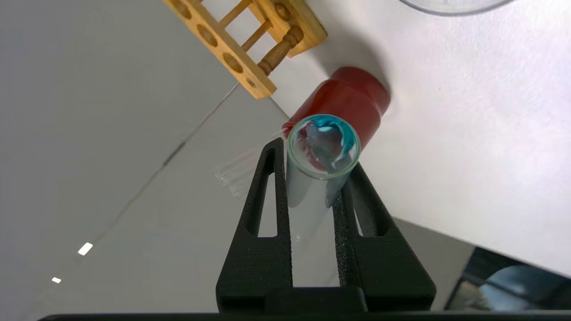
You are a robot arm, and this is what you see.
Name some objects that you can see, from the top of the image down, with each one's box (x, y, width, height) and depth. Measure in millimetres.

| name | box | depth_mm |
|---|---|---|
| wooden test tube rack | [163, 0, 164, 99] | 277 |
| red plastic bottle | [282, 67, 108, 82] | 270 |

